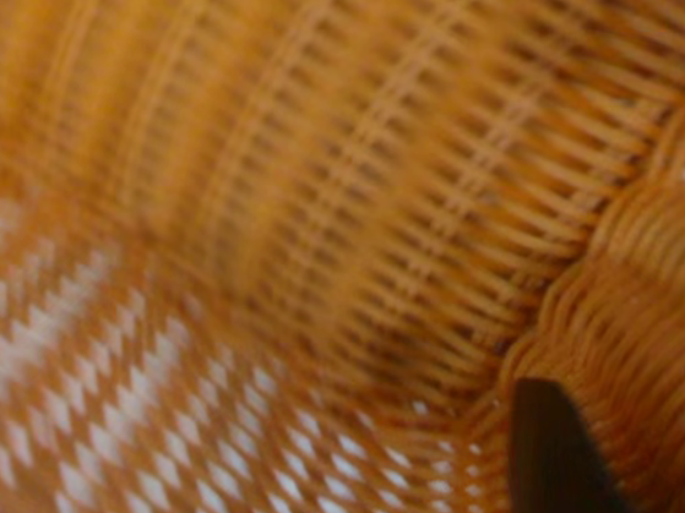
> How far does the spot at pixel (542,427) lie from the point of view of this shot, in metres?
0.107 metres
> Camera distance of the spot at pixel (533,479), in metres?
0.096 metres
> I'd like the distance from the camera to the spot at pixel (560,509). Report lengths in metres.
0.088 metres
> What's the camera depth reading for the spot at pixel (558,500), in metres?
0.090 metres
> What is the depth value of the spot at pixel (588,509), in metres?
0.088 metres
